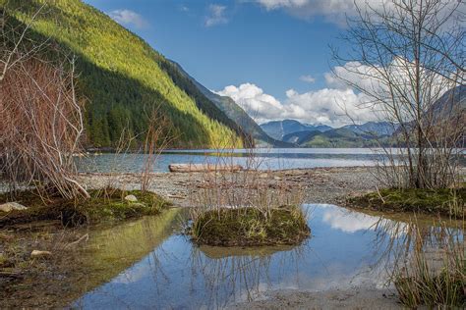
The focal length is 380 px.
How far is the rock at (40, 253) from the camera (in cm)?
553.3
